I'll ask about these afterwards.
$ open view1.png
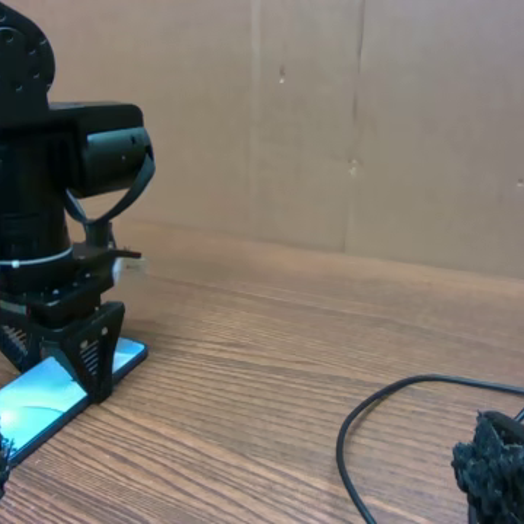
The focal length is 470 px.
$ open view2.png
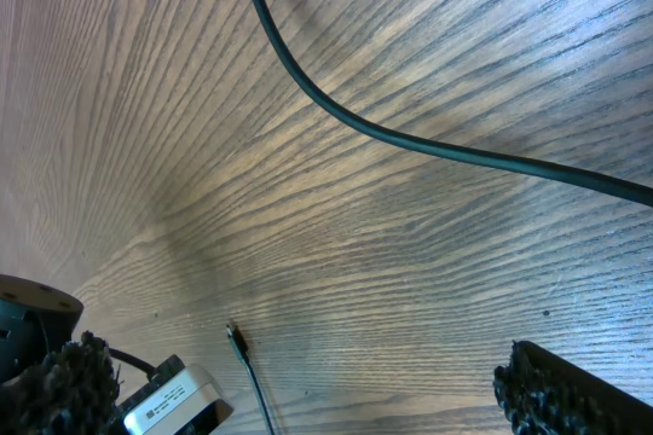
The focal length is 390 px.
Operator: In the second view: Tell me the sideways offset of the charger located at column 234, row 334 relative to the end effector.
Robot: For the charger located at column 234, row 334: 6.8cm left.
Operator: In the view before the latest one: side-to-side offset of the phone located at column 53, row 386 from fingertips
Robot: It's 15.8cm left.
